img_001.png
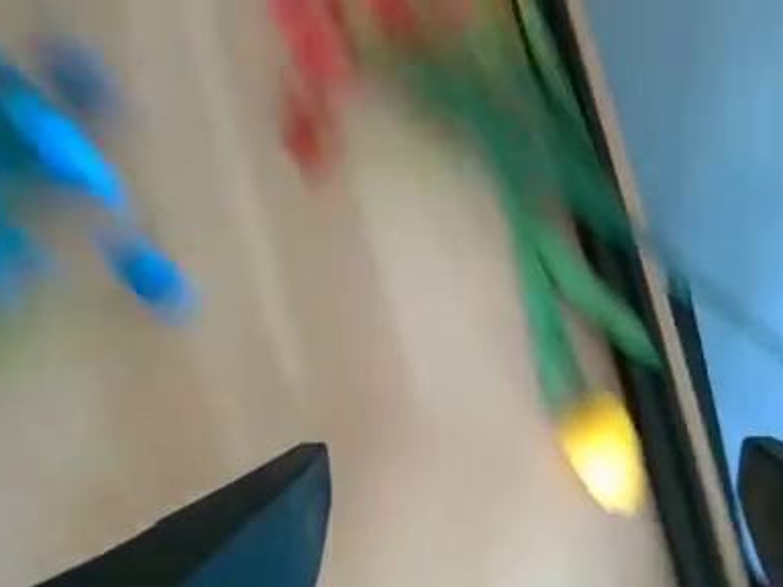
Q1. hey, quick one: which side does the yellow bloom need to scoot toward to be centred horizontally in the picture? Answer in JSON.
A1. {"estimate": "left"}

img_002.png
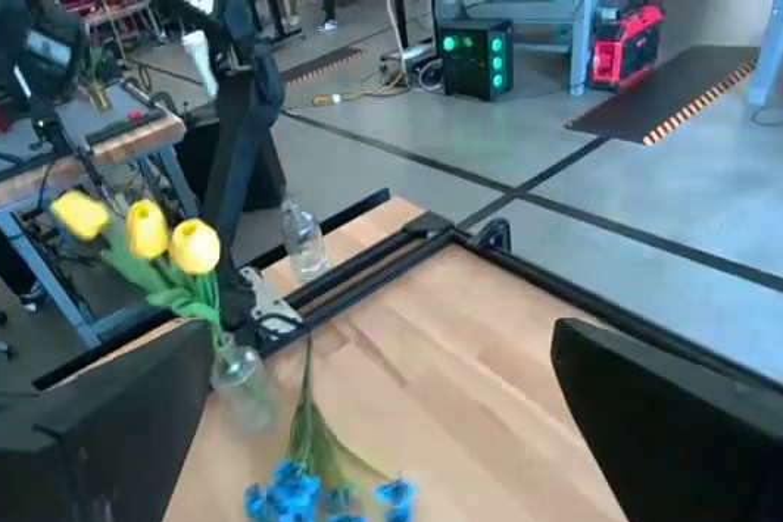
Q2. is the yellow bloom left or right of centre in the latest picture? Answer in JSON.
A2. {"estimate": "left"}

